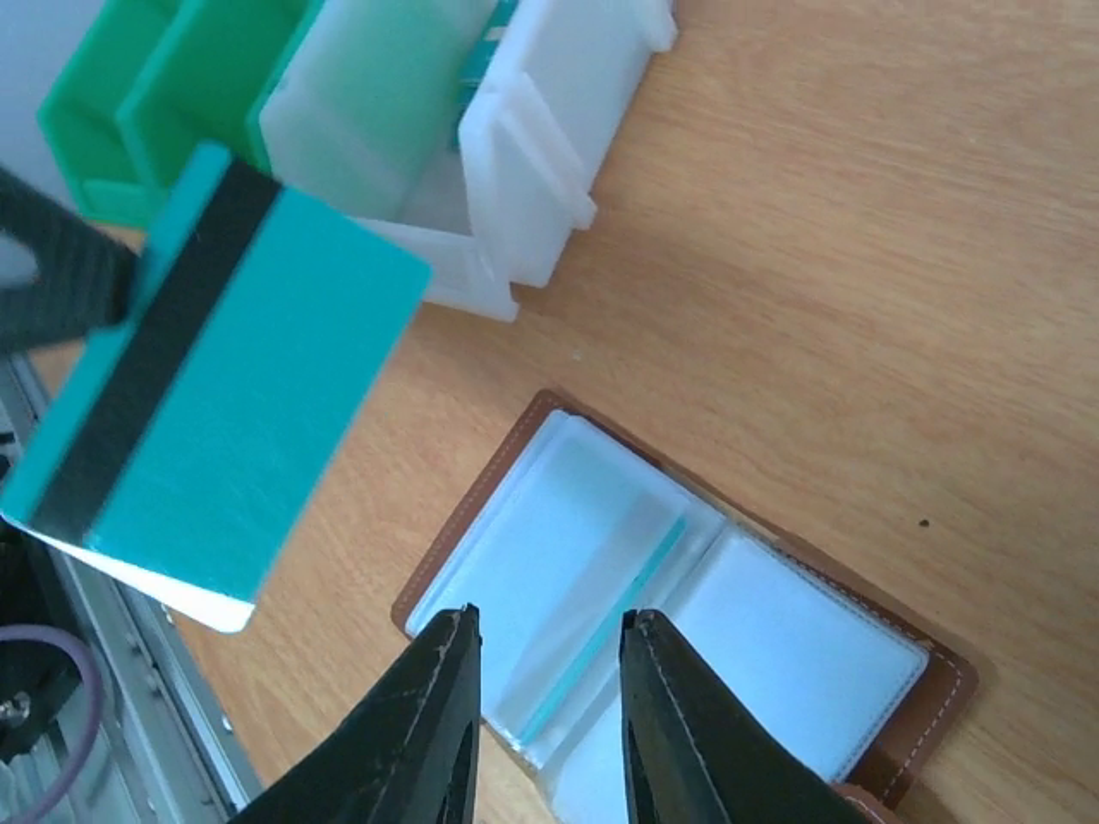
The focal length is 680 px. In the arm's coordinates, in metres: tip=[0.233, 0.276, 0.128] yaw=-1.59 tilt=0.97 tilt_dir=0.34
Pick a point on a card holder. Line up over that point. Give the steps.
Card holder: at (856, 690)
Spot straight below the gripper: (735, 682)
Error right in the image ≈ 0.032 m
Error up in the image ≈ -0.003 m
Image right, in the arm's axes = (cos(yaw), sin(yaw)) = (cos(-1.59), sin(-1.59)) = (-0.019, -1.000)
Image up, in the arm's axes = (-sin(yaw), cos(yaw)) = (1.000, -0.019)
Move = error right × image right + error up × image up = 0.032 × (-0.019, -1.000) + (-0.003) × (1.000, -0.019) = (-0.004, -0.032) m
Target = tip + move = (0.233, 0.276) + (-0.004, -0.032) = (0.229, 0.244) m
Distance to move = √((-0.004)² + (-0.032)²) = 0.032 m
Lined up before moving (within 0.02 m)? 0.032 ≥ 0.02, so no
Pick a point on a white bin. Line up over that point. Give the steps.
White bin: at (490, 210)
Spot straight below the gripper: (735, 682)
Error right in the image ≈ -0.052 m
Error up in the image ≈ 0.142 m
Image right, in the arm's axes = (cos(yaw), sin(yaw)) = (cos(-1.59), sin(-1.59)) = (-0.019, -1.000)
Image up, in the arm's axes = (-sin(yaw), cos(yaw)) = (1.000, -0.019)
Move = error right × image right + error up × image up = -0.052 × (-0.019, -1.000) + 0.142 × (1.000, -0.019) = (0.143, 0.049) m
Target = tip + move = (0.233, 0.276) + (0.143, 0.049) = (0.376, 0.325) m
Distance to move = √(0.143² + 0.049²) = 0.151 m
Lined up before moving (within 0.02 m)? 0.151 ≥ 0.02, so no
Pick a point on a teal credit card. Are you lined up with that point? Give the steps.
Teal credit card: at (174, 464)
Spot straight below the gripper: (735, 682)
Error right in the image ≈ -0.076 m
Error up in the image ≈ 0.035 m
Image right, in the arm's axes = (cos(yaw), sin(yaw)) = (cos(-1.59), sin(-1.59)) = (-0.019, -1.000)
Image up, in the arm's axes = (-sin(yaw), cos(yaw)) = (1.000, -0.019)
Move = error right × image right + error up × image up = -0.076 × (-0.019, -1.000) + 0.035 × (1.000, -0.019) = (0.036, 0.075) m
Target = tip + move = (0.233, 0.276) + (0.036, 0.075) = (0.269, 0.351) m
Distance to move = √(0.036² + 0.075²) = 0.083 m
Lined up (within 0.02 m)? 0.083 ≥ 0.02, so no
